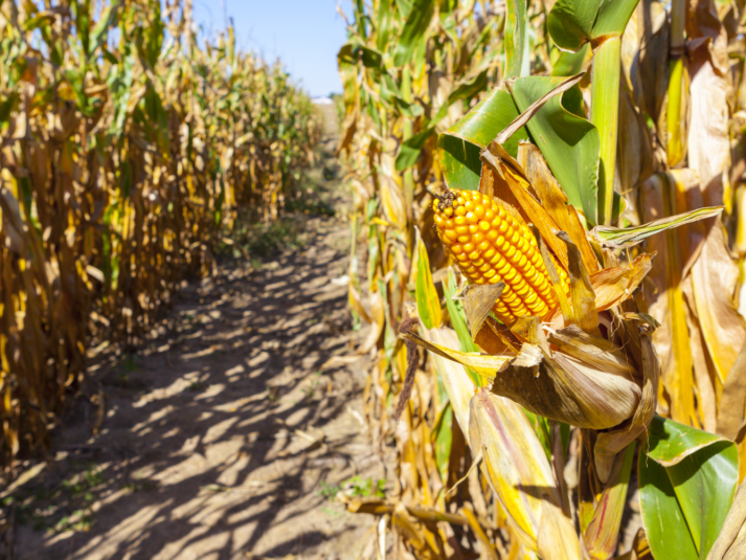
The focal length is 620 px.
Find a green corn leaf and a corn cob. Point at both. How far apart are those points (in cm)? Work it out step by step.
Green corn leaf: pixel (563, 142), depth ≈ 51.1 cm
Corn cob: pixel (497, 253), depth ≈ 45.4 cm
Offset across the image ≈ 11.6 cm
Depth offset = 51.1 − 45.4 = 5.7 cm
Total distance = √(offset across the image² + depth offset²) = √(11.6² + 5.7²) = 12.9 cm
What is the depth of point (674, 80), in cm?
65.8
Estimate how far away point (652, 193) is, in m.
0.65
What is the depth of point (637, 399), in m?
0.48
